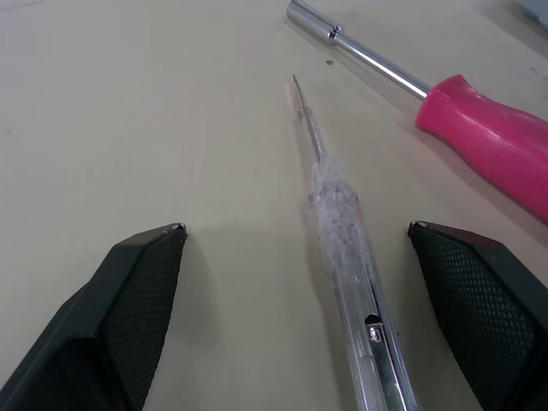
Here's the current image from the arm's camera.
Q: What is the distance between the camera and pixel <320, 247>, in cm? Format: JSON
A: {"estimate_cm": 9.6}
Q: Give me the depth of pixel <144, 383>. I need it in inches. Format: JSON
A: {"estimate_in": 2.7}
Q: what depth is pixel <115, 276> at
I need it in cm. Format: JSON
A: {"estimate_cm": 6.4}
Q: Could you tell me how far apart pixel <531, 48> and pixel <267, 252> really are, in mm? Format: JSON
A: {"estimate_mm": 173}
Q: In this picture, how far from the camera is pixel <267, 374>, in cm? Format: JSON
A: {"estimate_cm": 8.1}
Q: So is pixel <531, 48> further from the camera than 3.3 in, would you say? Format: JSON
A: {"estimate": true}
